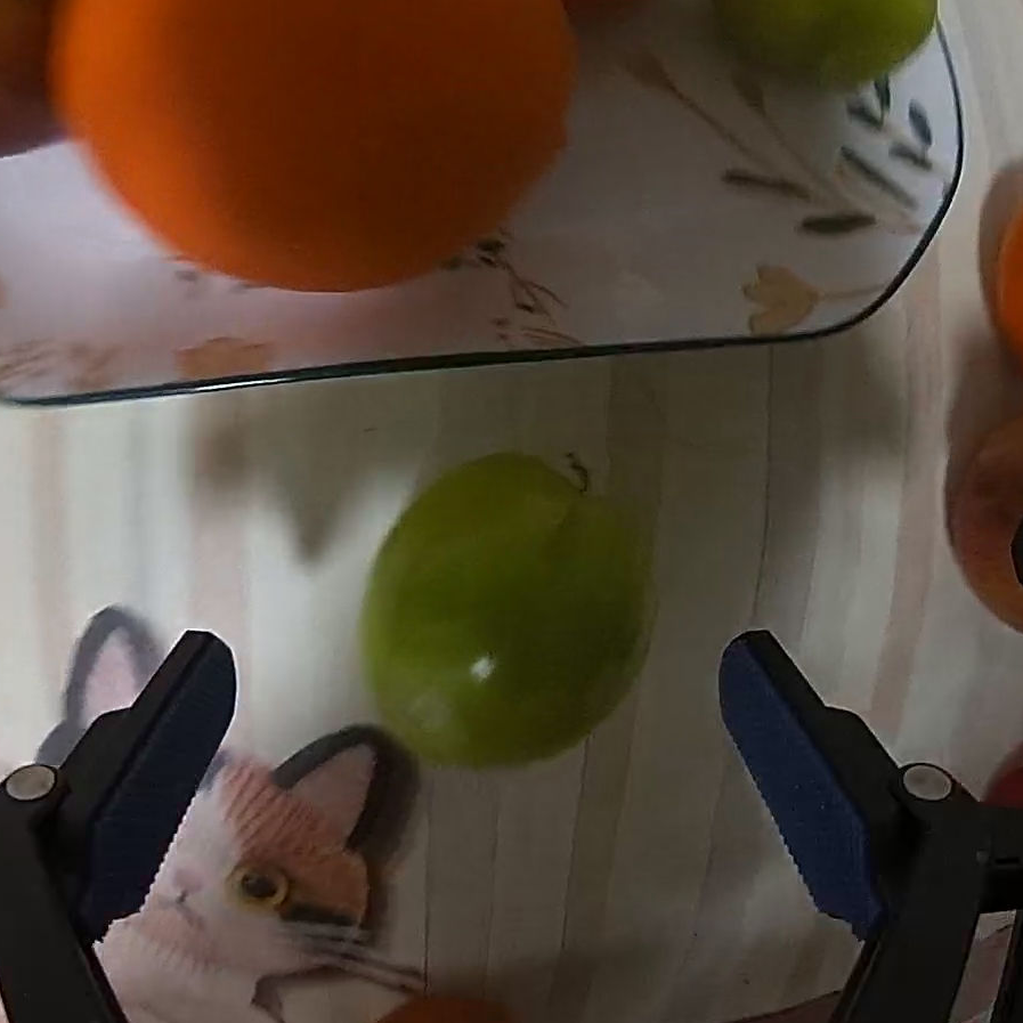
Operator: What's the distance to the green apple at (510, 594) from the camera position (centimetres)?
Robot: 11.1
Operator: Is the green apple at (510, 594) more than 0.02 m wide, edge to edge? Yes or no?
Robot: yes
